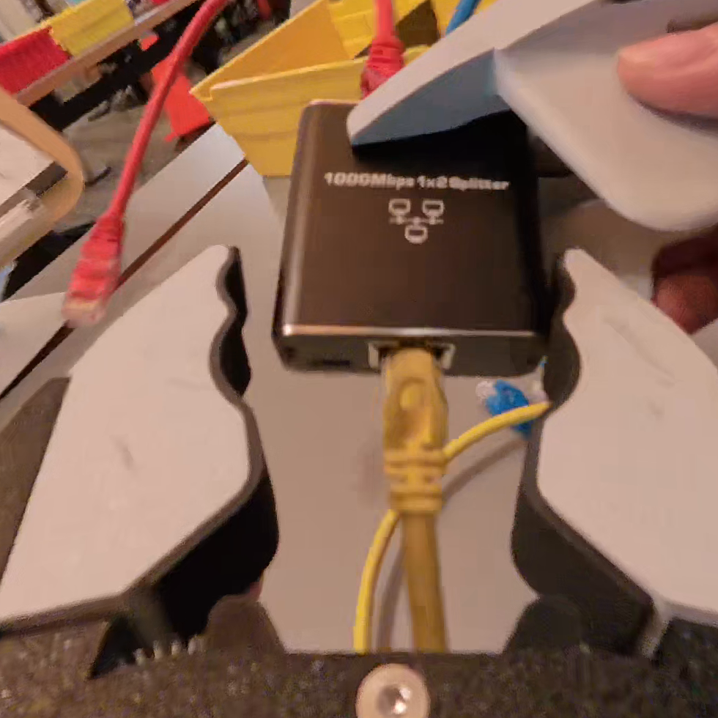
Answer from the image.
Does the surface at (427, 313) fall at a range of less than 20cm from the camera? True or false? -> true
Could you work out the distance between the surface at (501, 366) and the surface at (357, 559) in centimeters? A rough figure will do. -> Somewhere around 16cm.
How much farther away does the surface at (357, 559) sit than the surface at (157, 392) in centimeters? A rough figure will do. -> by 17cm
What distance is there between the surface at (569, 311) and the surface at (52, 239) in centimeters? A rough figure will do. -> They're about 231cm apart.
